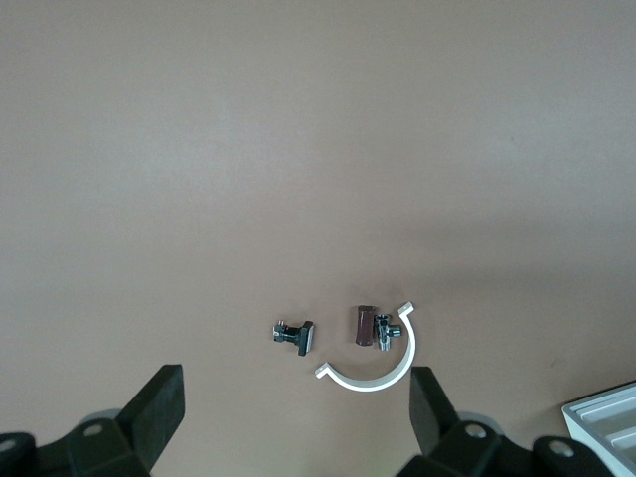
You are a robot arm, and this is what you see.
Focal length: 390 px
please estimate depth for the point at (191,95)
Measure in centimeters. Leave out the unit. 60.0
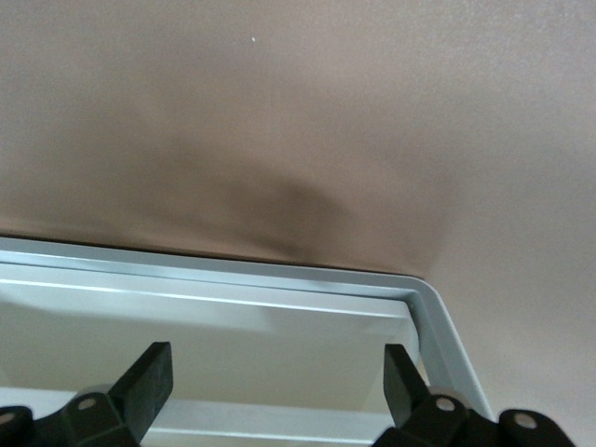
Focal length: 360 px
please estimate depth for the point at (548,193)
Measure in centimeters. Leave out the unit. 17.8
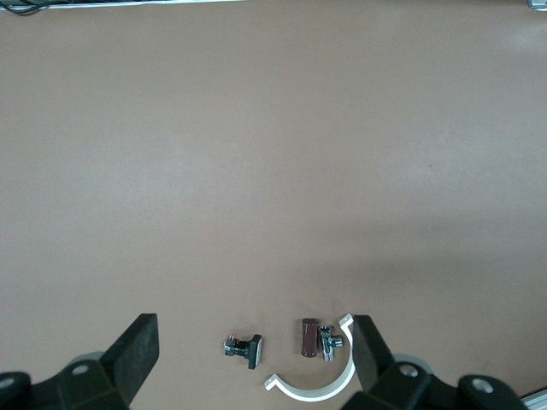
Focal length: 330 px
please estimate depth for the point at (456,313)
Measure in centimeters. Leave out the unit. 60.4
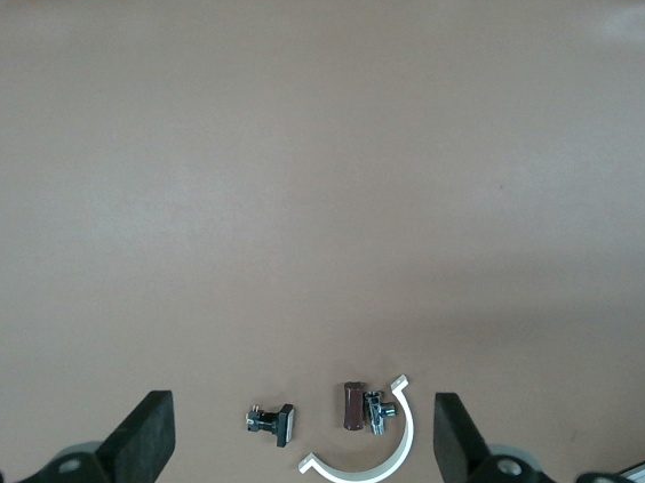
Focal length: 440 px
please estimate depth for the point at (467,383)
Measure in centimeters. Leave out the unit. 63.4
